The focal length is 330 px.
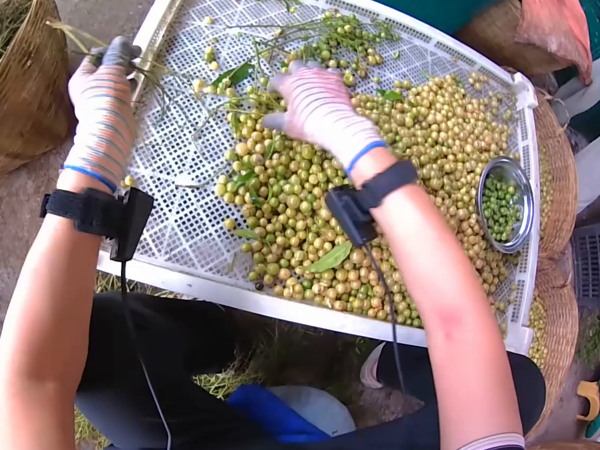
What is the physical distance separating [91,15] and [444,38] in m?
1.038

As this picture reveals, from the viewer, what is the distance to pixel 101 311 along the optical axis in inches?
9.56

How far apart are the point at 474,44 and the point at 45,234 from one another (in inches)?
50.65

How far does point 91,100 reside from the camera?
222 millimetres

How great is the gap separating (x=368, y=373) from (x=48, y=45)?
0.984 m

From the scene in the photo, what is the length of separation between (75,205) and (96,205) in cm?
1.7

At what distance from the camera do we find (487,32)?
2.736ft

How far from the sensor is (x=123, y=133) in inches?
9.70

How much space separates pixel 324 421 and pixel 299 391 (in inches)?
3.42

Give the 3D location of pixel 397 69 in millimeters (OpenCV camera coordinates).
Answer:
(202, -297, 569)

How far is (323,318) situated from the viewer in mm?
429

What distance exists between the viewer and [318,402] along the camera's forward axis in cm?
54.7

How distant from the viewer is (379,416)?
0.773 metres

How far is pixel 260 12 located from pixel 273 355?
0.698m

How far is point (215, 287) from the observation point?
39.8 centimetres

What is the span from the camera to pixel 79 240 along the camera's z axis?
0.705 feet

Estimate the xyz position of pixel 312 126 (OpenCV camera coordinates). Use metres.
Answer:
(0.016, -0.105, 0.345)

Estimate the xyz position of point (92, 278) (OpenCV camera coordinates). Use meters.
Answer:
(-0.172, 0.045, 0.232)
